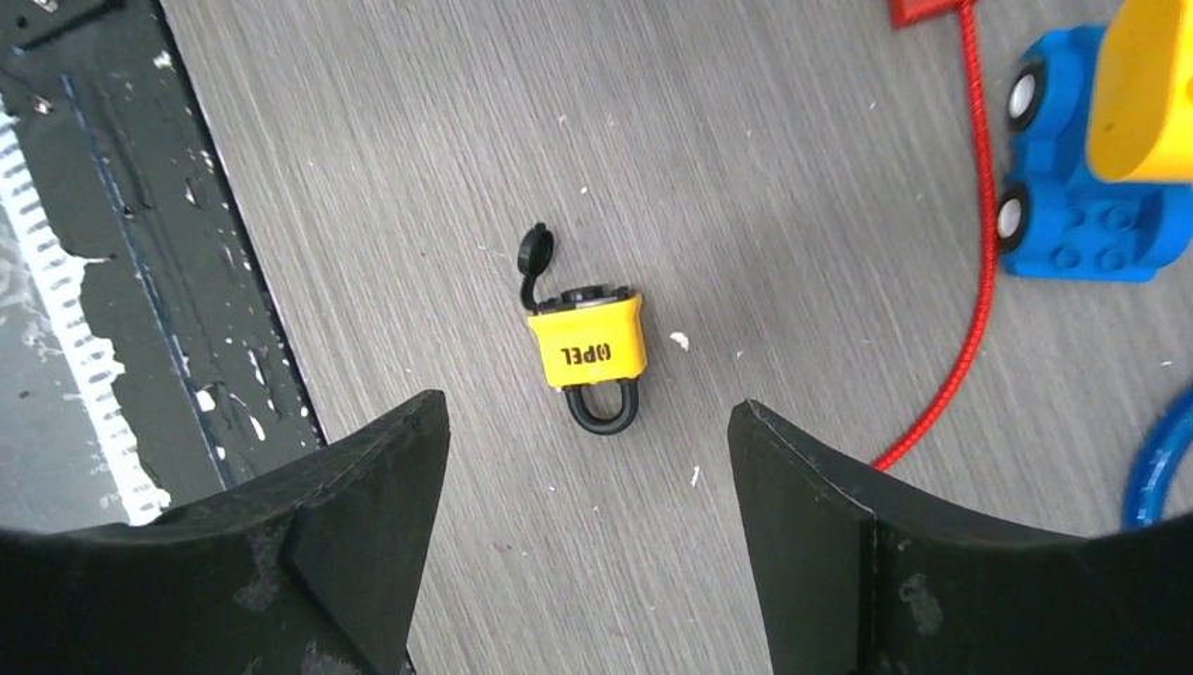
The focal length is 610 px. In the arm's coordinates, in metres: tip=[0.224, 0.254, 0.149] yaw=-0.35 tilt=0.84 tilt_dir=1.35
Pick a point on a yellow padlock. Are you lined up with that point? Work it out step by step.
Yellow padlock: pixel (585, 324)
Going straight down, the gripper lands at: (631, 364)
Error right in the picture ~ -0.020 m
Error up in the picture ~ 0.017 m
Picture right, in the arm's axes = (cos(yaw), sin(yaw)) = (cos(-0.35), sin(-0.35)) = (0.939, -0.343)
Picture up, in the arm's axes = (-sin(yaw), cos(yaw)) = (0.343, 0.939)
Move = error right * picture right + error up * picture up = -0.020 * (0.939, -0.343) + 0.017 * (0.343, 0.939) = (-0.013, 0.023) m
New position = tip + move = (0.224, 0.254) + (-0.013, 0.023) = (0.211, 0.277) m
Length of the move = sqrt((-0.013)**2 + 0.023**2) = 0.026 m
Lined up (within 0.02 m)? 0.026 >= 0.02, so no
